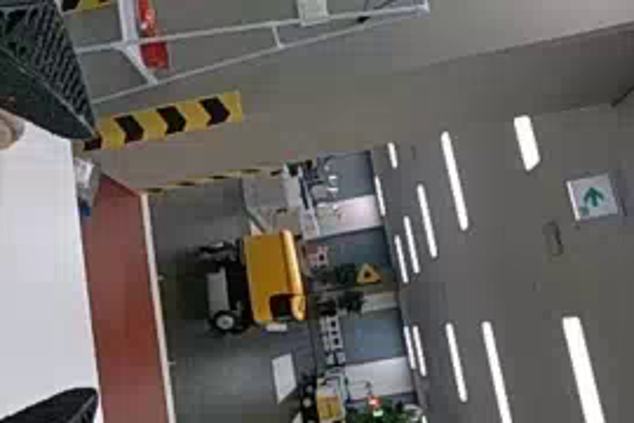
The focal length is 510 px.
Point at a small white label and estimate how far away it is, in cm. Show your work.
Location: (590, 189)
Opposite edges: (572, 201), (613, 193)
Apparent span = sqrt((613 - 572)^2 + (201 - 193)^2) = 42 px
Physical span: about 22.5 cm
Distance from the camera = focal length * physical span / apparent span = 510 * 22.5 / 42 = 273.2 cm
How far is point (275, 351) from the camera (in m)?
7.13
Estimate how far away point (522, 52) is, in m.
2.08
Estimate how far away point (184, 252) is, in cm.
389.9
